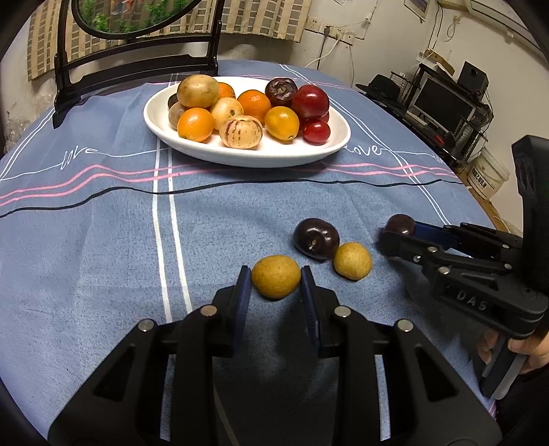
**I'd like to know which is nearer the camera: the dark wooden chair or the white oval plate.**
The white oval plate

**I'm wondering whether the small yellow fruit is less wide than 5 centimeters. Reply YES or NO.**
YES

